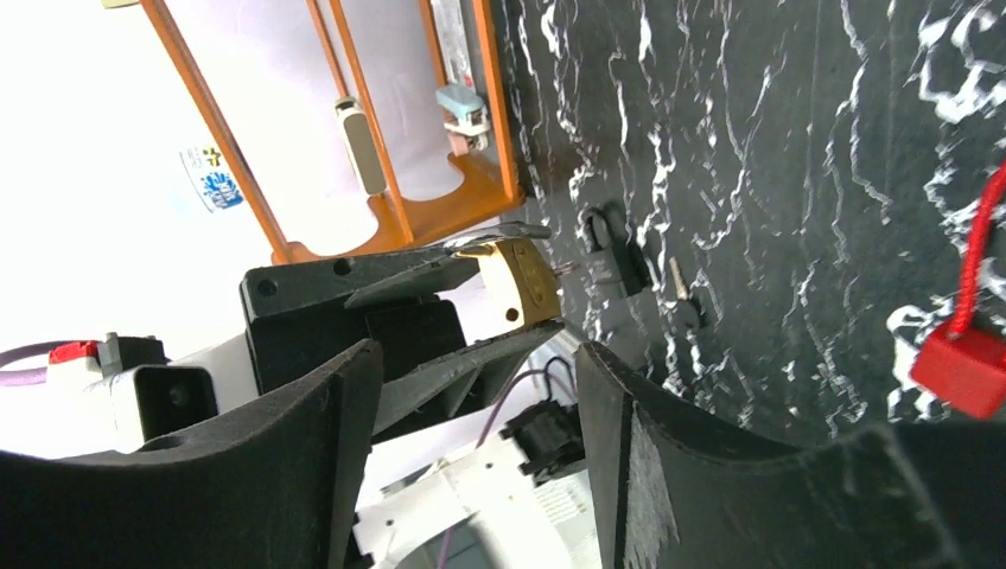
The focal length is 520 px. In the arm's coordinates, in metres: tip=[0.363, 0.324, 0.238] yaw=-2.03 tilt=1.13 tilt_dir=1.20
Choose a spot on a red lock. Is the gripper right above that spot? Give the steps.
Red lock: at (959, 368)
Where the gripper would land: (964, 143)
Offset right in the picture: about 0.066 m
Offset up in the picture: about -0.069 m
Picture right, in the arm's axes = (cos(yaw), sin(yaw)) = (cos(-2.03), sin(-2.03)) = (-0.443, -0.896)
Picture up, in the arm's axes = (-sin(yaw), cos(yaw)) = (0.896, -0.443)
Move = offset right * picture right + offset up * picture up = 0.066 * (-0.443, -0.896) + (-0.069) * (0.896, -0.443) = (-0.091, -0.029) m
New position = tip + move = (0.363, 0.324) + (-0.091, -0.029) = (0.272, 0.295) m
Distance to move = sqrt((-0.091)^2 + (-0.029)^2) = 0.096 m
Lined up (within 0.02 m)? 0.096 >= 0.02, so no
